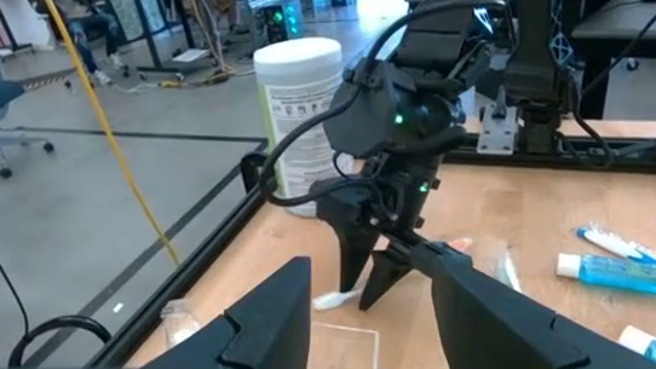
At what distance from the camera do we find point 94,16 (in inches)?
181.57

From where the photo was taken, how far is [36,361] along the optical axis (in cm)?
159.1

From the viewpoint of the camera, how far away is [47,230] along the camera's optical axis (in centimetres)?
238.3

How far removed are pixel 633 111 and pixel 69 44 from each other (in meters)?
2.734

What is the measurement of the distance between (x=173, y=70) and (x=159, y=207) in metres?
2.563

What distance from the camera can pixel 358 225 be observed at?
38.4cm

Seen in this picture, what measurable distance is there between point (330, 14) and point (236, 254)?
16.416 feet

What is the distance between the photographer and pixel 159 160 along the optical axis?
9.707ft

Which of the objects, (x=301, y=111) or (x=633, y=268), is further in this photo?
(x=301, y=111)

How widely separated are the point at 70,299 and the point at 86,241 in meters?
0.440

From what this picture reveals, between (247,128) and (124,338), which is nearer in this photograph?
(124,338)

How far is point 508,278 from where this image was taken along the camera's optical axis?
0.469 metres

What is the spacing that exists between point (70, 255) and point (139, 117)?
72.88 inches

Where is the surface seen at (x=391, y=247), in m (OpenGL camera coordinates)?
(0.057, -0.056, -0.415)

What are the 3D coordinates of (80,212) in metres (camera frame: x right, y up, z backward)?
(-1.343, -0.155, -2.491)

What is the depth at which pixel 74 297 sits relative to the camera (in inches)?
73.98

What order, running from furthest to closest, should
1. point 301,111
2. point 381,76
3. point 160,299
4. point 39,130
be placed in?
point 39,130, point 301,111, point 160,299, point 381,76

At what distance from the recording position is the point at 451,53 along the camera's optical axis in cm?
37.7

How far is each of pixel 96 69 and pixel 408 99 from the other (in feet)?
17.119

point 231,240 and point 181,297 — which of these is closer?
point 181,297

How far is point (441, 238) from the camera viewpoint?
546mm

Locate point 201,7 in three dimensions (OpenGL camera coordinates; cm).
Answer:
(-121.8, 170.5, -446.2)

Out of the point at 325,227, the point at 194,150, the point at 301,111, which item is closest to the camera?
the point at 301,111
